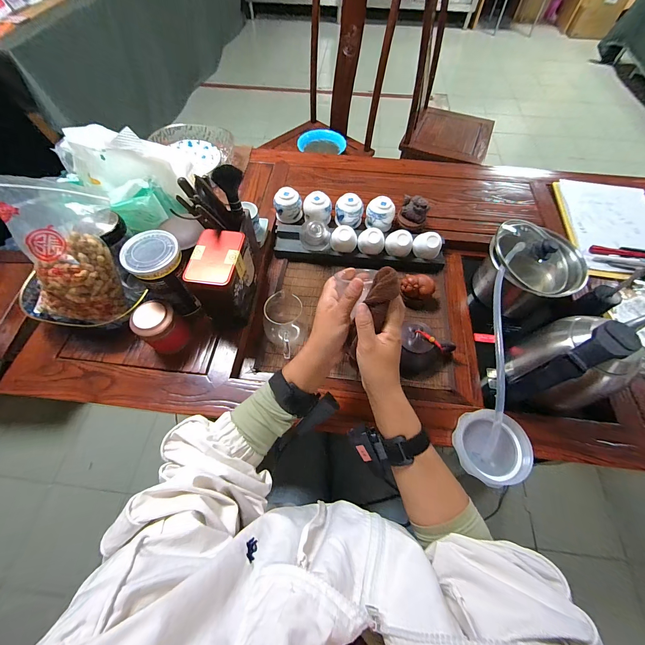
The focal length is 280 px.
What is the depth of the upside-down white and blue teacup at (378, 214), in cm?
67.5
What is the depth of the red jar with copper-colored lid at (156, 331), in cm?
51.6
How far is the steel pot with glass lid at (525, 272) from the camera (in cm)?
58.3
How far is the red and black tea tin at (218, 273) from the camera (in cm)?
53.4
